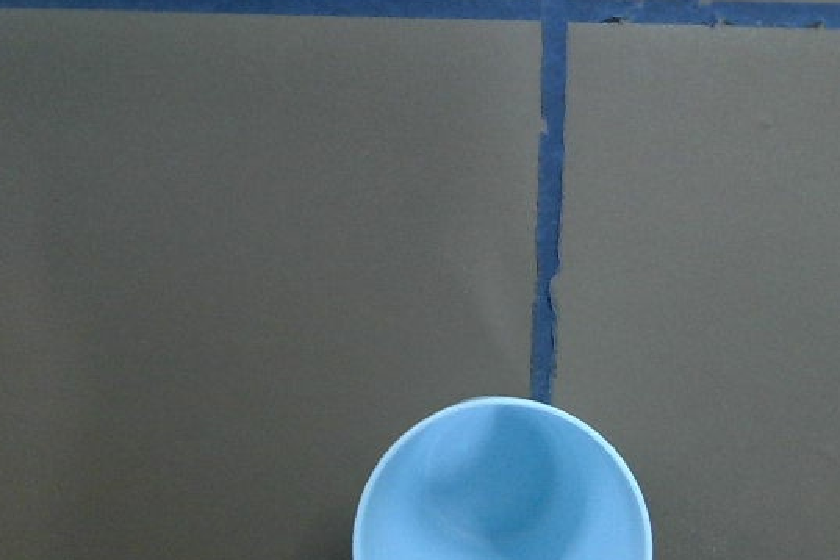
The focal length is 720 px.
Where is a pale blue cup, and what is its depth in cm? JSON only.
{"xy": [501, 496], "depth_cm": 26.3}
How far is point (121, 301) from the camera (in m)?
0.270
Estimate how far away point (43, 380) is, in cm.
26.9
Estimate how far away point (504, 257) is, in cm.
26.9
